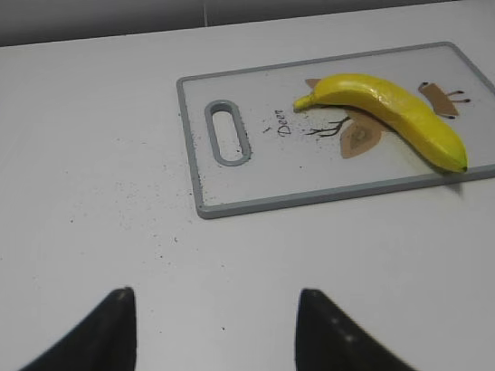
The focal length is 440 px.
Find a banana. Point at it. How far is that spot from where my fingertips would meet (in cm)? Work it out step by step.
Where the fingertips would meet: pixel (216, 323), depth: about 12.0 cm
Banana: pixel (375, 95), depth: about 47.2 cm
Forward = object depth - fingertip depth = 47.2 - 12.0 = 35.2 cm
Right of the fingertips: about 17.4 cm
Down from the fingertips: about -14.7 cm
Straight-line distance = sqrt(forward^2 + right^2 + down^2) = sqrt(35.2^2 + 17.4^2 + (-14.7)^2) = 41.9 cm
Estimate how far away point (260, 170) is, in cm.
45.4
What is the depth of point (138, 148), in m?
0.492
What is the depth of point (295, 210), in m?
0.426
